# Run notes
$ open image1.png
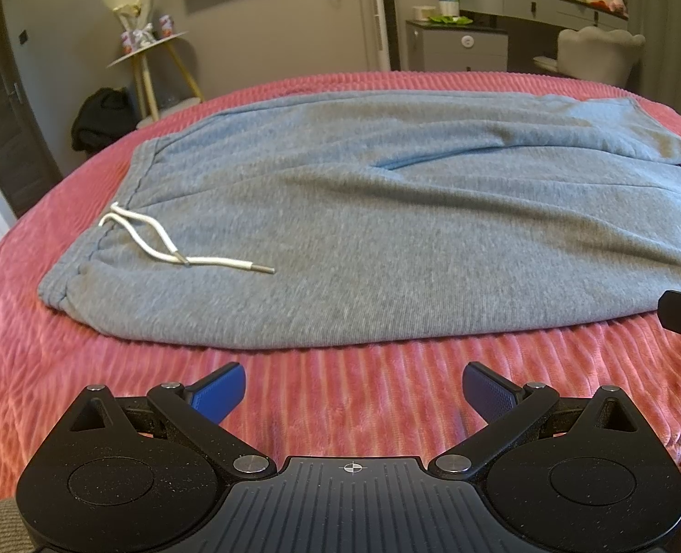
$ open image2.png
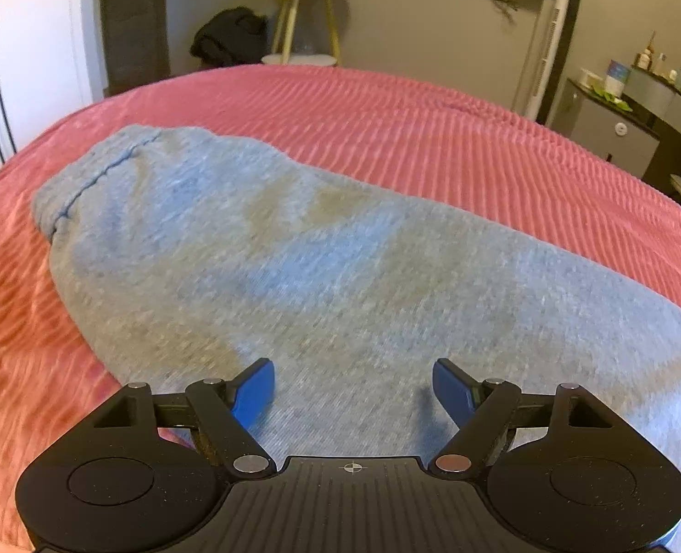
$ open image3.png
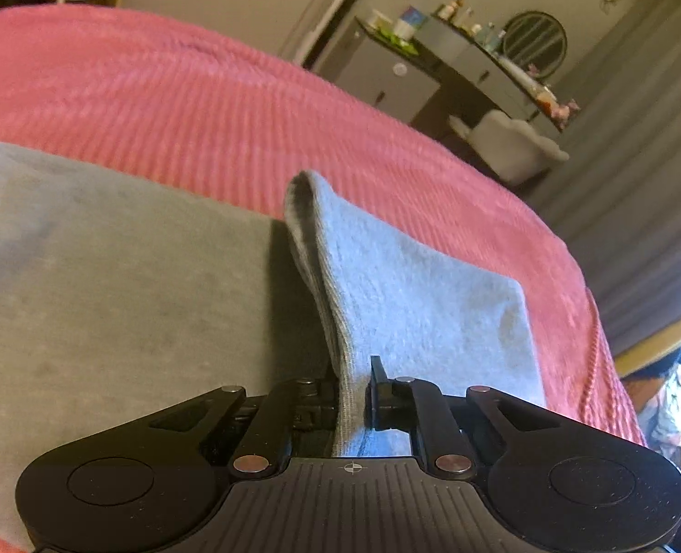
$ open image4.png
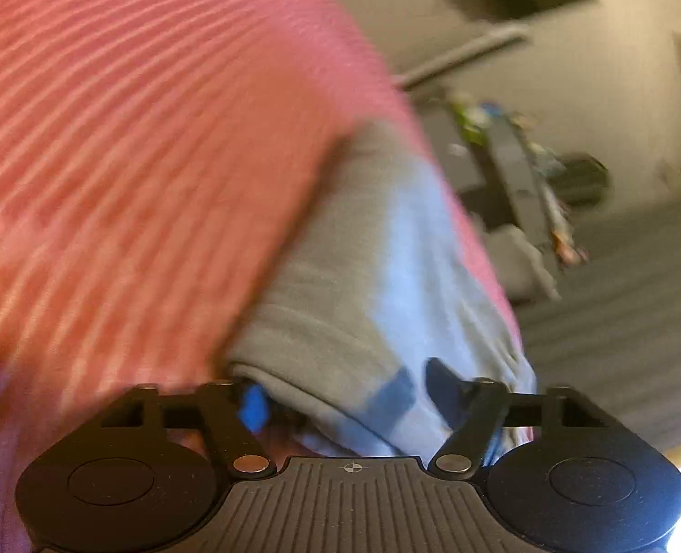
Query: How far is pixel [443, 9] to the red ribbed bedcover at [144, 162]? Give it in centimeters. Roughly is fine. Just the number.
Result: 174
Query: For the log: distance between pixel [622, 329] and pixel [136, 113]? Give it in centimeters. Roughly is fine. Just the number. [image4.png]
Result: 200
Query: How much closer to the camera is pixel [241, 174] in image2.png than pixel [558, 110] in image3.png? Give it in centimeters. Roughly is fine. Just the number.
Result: 132
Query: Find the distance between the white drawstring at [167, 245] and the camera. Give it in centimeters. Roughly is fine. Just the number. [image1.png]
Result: 31
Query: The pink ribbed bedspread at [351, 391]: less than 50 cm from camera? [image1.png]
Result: Yes.
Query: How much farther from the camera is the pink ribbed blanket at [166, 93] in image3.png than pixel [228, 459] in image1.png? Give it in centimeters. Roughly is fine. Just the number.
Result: 20
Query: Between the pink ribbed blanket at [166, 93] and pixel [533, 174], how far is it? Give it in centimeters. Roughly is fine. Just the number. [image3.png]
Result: 168
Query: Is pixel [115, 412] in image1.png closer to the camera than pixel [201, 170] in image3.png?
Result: Yes.
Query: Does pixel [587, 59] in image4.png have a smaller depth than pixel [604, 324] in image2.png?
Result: No.
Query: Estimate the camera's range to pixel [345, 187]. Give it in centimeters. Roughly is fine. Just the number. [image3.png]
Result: 32
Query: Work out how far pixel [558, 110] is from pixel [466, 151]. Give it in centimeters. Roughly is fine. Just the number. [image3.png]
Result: 74
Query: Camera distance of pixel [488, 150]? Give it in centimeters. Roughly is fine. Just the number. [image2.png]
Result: 34
